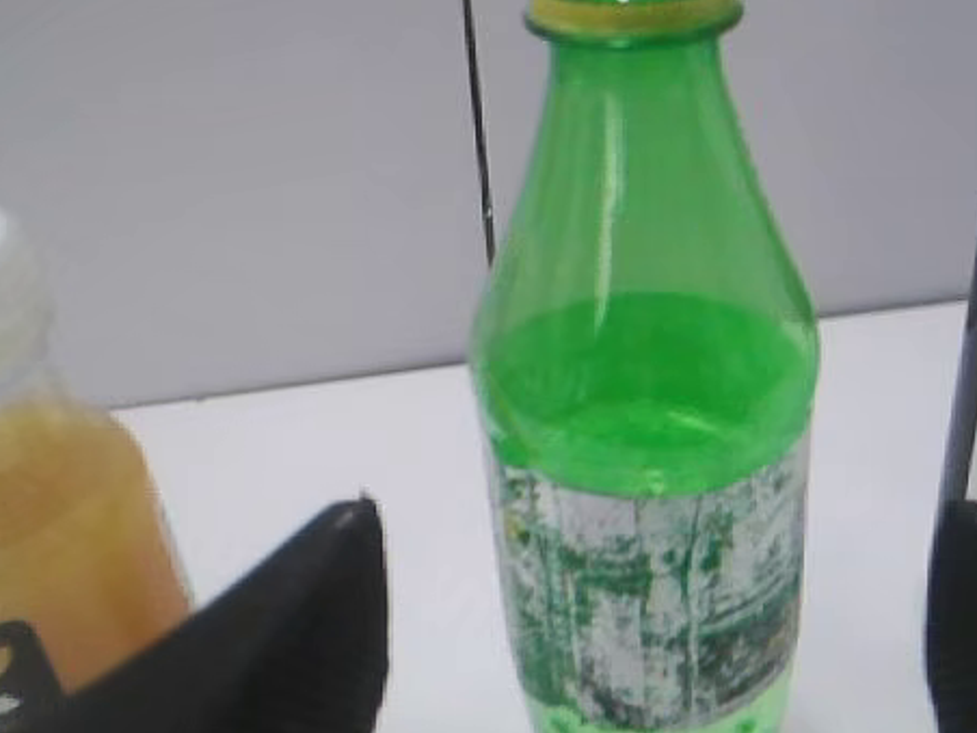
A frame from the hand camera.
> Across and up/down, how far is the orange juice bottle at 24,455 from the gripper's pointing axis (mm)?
It's 115mm to the left and 24mm down in the gripper's frame.
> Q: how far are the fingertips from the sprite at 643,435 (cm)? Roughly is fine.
The sprite at 643,435 is 5cm away.
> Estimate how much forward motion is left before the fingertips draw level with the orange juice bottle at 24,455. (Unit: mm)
Close to 73mm.
